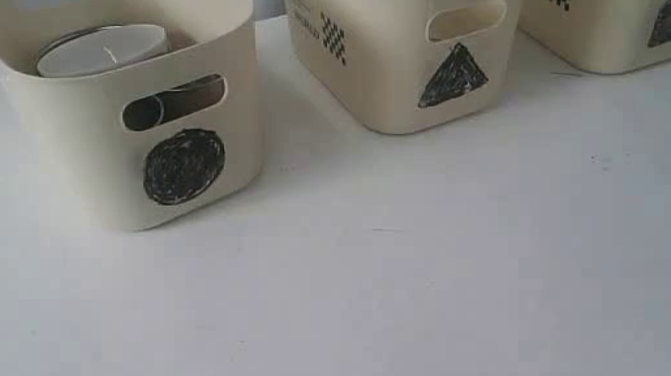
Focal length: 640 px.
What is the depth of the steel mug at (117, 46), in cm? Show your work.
Actual span ≈ 11.1 cm
Edge pixels: (38, 65), (165, 35)
Span in pixels = √((165 − 38)² + (65 − 35)²) = 130 px
Distance = focal length × actual span ÷ span in pixels = 640 × 11.1 ÷ 130 = 54.6 cm
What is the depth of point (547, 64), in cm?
69.1
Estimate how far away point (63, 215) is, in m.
0.528
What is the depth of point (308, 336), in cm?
43.6
